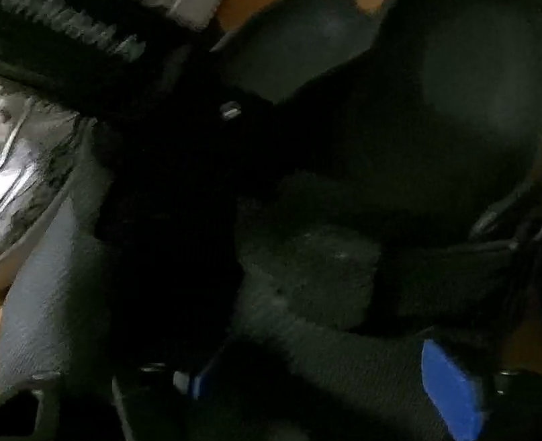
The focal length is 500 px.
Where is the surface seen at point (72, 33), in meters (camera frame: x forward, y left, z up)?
(0.078, 0.035, 0.032)

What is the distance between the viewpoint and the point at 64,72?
0.082 m

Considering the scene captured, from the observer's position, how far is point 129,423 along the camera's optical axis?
7.4 centimetres

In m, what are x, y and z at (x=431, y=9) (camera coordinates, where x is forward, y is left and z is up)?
(0.205, -0.071, 0.097)

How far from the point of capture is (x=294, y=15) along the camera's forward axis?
257mm

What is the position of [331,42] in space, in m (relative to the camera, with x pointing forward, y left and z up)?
(0.242, -0.029, 0.091)

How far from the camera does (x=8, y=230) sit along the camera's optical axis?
25.3 centimetres

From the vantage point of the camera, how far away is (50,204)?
0.260 metres

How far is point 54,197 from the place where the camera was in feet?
0.854

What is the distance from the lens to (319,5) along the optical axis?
255 millimetres

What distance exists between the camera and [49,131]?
0.837ft

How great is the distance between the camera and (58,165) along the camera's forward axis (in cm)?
26.0
